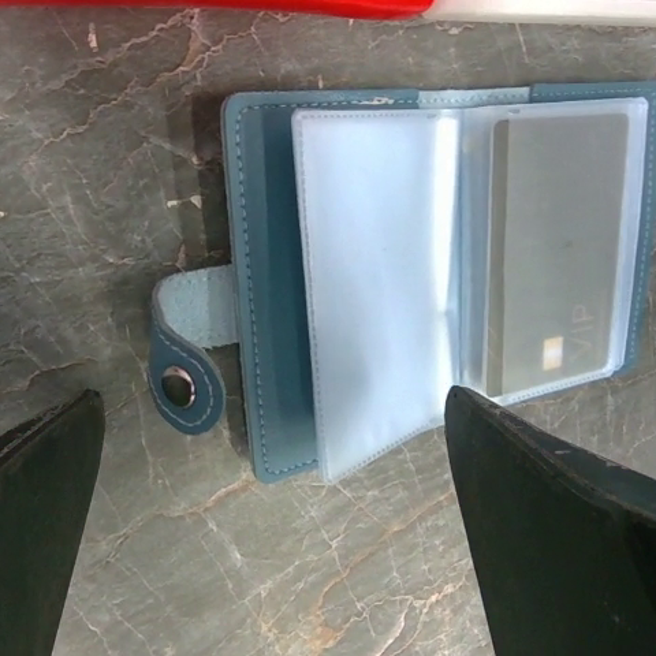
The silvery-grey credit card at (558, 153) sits 4.5 inches from the gripper's fingertips.
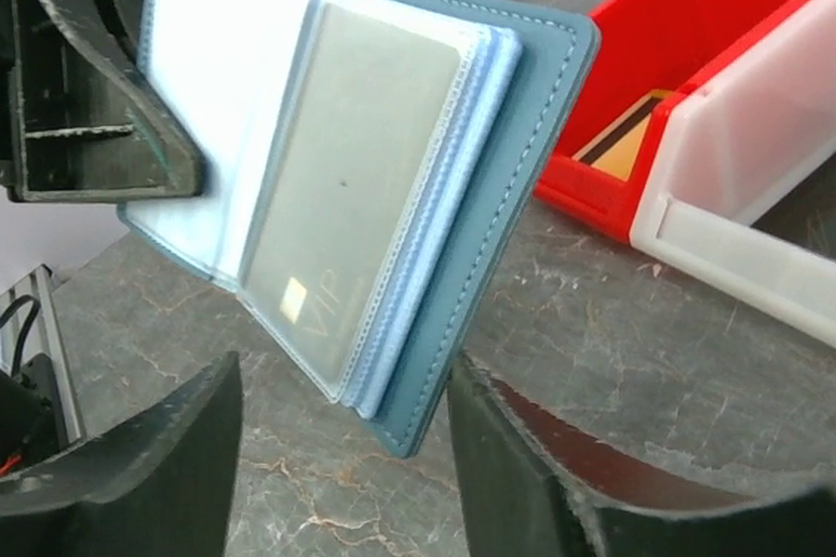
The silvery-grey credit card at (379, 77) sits 2.6 inches from the gripper's fingertips.
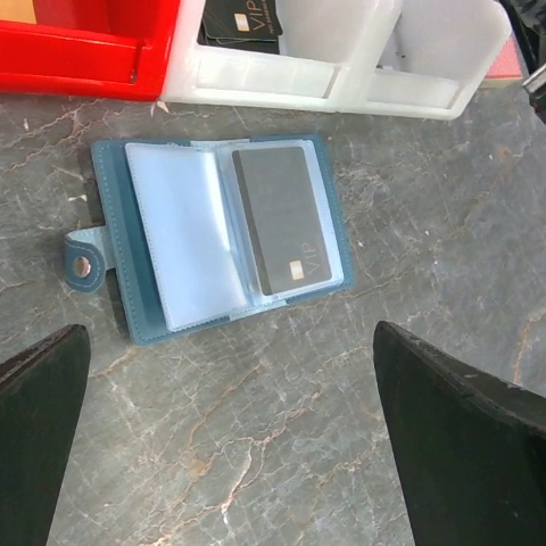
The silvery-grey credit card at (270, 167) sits 6.6 inches from the gripper's fingertips.
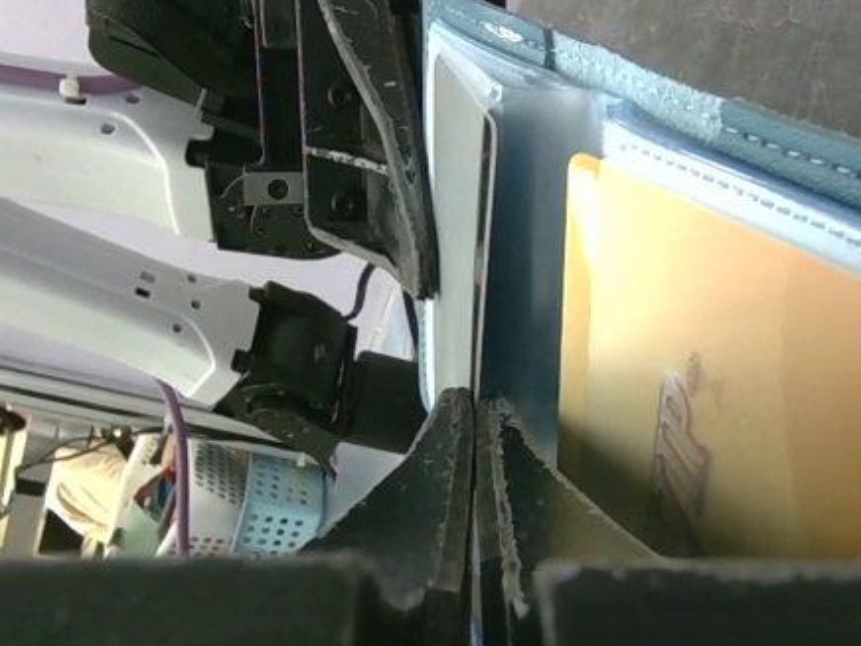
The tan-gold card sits 2.6 inches from the gripper's fingertips.
